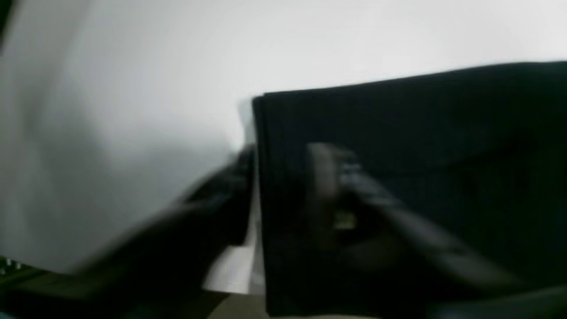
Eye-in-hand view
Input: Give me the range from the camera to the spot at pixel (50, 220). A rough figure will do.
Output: 254 millimeters
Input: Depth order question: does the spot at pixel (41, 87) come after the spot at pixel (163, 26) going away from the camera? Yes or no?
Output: yes
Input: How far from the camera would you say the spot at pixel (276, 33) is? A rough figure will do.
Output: 191 millimeters
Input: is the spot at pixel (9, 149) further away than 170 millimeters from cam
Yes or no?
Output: yes
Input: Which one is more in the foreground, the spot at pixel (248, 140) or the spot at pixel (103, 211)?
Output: the spot at pixel (248, 140)
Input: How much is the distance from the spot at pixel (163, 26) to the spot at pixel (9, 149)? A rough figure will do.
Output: 240 millimeters
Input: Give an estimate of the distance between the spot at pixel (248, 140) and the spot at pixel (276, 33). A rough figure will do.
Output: 88 millimeters
